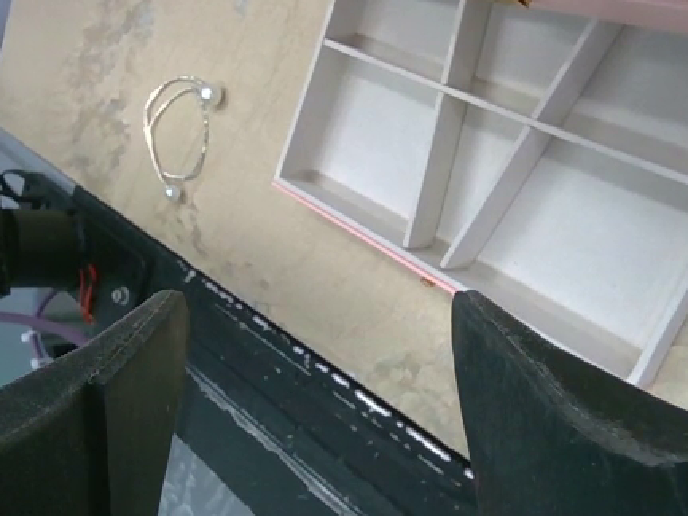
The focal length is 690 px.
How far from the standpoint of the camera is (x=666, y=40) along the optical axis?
282 mm

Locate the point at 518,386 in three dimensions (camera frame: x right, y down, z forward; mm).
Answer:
(25, 18, 100)

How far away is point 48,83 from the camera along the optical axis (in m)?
0.613

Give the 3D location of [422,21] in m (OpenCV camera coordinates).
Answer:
(0.041, -0.123, 0.357)

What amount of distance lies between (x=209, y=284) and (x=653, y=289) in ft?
0.936

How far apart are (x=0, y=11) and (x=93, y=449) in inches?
30.03

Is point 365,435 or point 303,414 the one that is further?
point 303,414

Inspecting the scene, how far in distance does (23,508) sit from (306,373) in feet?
1.149

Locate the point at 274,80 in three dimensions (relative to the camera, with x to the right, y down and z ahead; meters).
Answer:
(-0.044, -0.113, 0.436)

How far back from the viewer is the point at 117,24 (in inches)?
21.54

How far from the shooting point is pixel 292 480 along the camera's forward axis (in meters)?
0.417

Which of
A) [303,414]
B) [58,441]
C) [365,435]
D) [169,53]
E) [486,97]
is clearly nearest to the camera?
[58,441]

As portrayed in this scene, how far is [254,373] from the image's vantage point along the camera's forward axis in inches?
17.40

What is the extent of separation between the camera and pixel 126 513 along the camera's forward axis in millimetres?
104

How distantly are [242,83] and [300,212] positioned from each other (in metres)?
0.102

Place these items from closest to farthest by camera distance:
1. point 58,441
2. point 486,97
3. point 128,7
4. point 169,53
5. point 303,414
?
point 58,441 < point 486,97 < point 303,414 < point 169,53 < point 128,7

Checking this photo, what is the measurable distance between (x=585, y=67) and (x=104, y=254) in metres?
0.389

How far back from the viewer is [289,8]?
428 millimetres

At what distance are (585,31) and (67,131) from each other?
18.14 inches

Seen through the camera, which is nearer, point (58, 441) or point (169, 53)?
point (58, 441)

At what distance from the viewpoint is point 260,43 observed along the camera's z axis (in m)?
0.445

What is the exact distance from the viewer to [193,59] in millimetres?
487

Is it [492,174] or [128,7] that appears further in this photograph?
[128,7]
